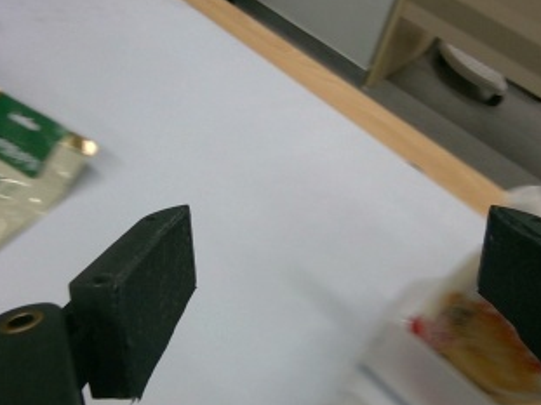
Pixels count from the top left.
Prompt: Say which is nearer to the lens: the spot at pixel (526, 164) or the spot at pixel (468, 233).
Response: spot at pixel (468, 233)

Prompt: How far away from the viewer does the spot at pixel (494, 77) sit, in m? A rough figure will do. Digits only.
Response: 1.60

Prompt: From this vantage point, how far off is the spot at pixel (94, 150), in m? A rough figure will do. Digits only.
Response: 0.35

